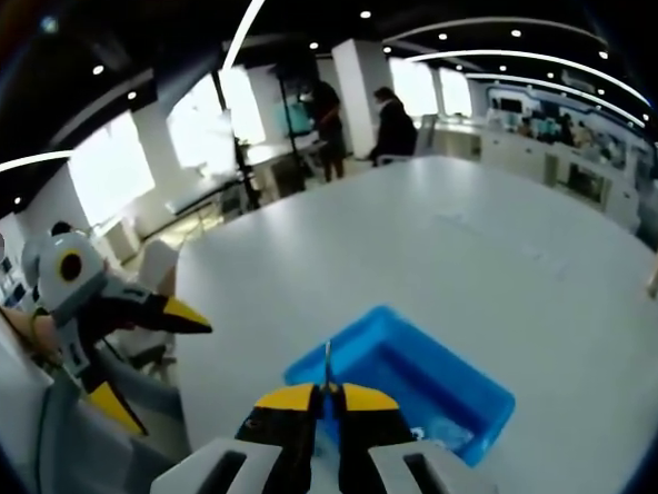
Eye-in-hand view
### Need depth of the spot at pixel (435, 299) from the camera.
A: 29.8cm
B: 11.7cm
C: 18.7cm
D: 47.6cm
A

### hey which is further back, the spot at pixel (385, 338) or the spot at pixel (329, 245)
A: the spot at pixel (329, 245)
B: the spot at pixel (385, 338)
A

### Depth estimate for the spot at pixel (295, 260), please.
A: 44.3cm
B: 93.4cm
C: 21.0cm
A

